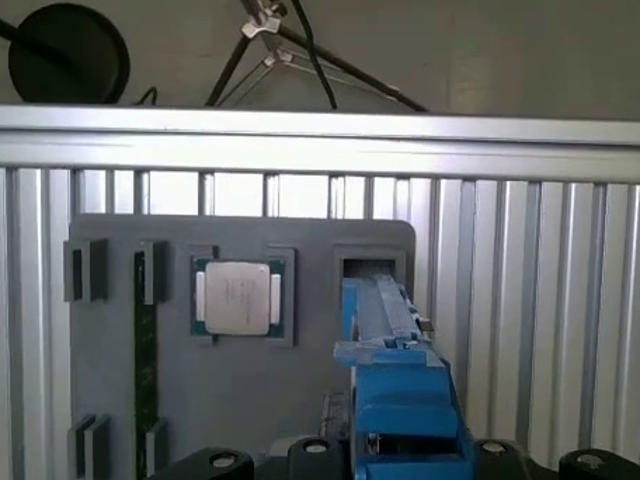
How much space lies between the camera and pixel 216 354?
33.7cm

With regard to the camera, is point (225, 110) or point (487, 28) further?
point (487, 28)

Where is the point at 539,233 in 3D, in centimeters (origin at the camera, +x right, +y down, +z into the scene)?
(13.4, -0.4, 33.4)

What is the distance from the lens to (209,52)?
1.161 meters

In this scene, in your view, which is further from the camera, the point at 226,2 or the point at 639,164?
the point at 226,2

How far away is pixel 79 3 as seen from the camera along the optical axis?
117.1cm

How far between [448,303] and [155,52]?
102.3 cm

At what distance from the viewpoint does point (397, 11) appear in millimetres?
1143

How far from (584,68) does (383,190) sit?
100.1 cm

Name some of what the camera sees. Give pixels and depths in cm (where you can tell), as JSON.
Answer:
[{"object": "small square silver chip", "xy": [240, 296], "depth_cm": 32.2}, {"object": "tray", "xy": [317, 390]}]

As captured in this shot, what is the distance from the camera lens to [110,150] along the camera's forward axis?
1.120 feet

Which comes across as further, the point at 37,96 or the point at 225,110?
the point at 37,96

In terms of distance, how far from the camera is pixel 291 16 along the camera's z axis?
1.148 meters

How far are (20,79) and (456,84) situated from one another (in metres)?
0.890

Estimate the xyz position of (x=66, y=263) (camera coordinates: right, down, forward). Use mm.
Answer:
(-141, 13, 314)

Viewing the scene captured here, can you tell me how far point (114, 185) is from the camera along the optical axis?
0.342 metres

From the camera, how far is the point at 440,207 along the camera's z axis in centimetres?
33.5

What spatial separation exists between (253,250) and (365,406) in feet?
0.737
